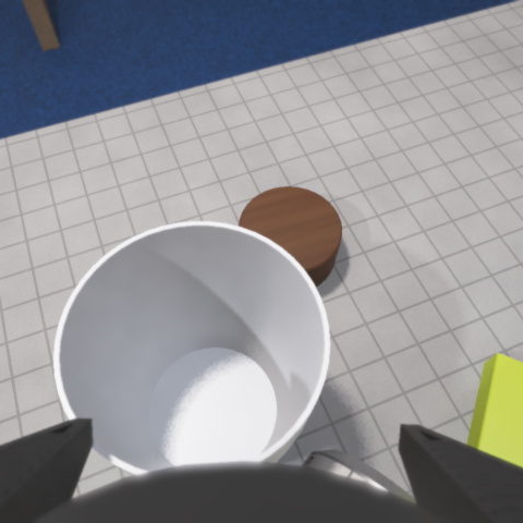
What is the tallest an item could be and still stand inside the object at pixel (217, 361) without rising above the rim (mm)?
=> 76
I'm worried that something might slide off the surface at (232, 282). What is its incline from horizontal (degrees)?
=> 86
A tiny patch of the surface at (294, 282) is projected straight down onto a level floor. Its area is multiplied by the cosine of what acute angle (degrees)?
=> 90
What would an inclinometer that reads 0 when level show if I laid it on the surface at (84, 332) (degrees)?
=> 89
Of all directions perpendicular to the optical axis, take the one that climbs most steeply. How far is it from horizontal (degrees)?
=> 30
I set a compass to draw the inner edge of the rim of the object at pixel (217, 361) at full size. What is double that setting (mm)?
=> 67
